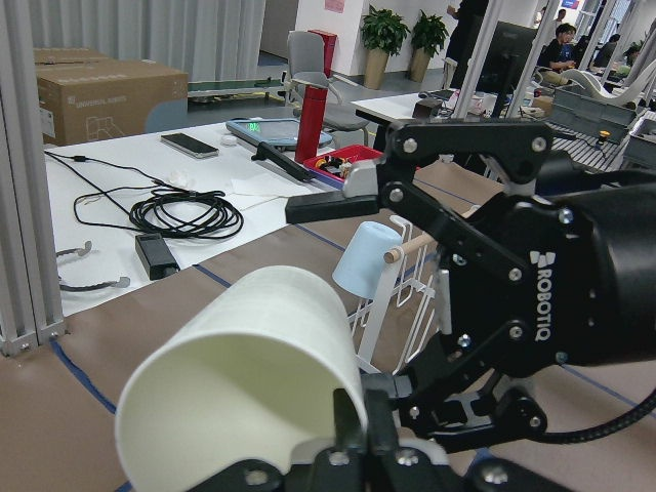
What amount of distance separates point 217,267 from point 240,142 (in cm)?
79.8

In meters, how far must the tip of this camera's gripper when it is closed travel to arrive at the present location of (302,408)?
0.041

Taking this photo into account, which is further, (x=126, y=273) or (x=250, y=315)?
(x=126, y=273)

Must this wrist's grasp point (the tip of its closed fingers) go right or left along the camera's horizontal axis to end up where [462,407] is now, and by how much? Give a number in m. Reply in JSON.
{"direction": "right", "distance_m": 0.050}

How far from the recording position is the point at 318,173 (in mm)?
1292

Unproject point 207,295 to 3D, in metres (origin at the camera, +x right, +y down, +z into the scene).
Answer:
(-0.175, 0.068, 0.676)

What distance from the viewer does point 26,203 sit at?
0.452 metres

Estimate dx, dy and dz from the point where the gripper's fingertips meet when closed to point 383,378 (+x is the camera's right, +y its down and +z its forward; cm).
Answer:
(1.3, 0.6, 7.0)

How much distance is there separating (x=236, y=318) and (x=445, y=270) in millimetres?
94

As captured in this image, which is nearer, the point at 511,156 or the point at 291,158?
the point at 511,156

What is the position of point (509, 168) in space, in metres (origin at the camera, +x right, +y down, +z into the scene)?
(0.069, -0.031, 0.183)

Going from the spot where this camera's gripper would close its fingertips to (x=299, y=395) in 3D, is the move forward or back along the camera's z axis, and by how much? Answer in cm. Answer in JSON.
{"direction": "forward", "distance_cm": 3.6}

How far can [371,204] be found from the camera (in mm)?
185

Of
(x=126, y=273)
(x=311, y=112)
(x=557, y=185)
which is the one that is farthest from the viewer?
(x=311, y=112)

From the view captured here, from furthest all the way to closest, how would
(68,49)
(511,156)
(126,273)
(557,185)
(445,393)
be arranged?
(68,49) > (126,273) > (557,185) > (445,393) > (511,156)

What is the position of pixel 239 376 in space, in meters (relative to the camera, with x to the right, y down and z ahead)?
(-0.038, 0.053, 0.197)

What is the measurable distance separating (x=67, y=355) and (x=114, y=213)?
0.497 metres

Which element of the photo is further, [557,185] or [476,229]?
[557,185]

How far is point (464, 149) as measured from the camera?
0.586 ft

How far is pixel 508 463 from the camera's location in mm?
107

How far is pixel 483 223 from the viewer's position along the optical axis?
0.197m

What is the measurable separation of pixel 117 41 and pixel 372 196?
3.997m

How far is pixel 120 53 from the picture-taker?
3.580 metres

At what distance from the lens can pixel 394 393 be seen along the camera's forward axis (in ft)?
0.728

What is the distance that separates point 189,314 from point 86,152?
77.8cm

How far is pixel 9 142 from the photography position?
1.366 ft

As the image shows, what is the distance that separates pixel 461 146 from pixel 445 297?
6.3 cm
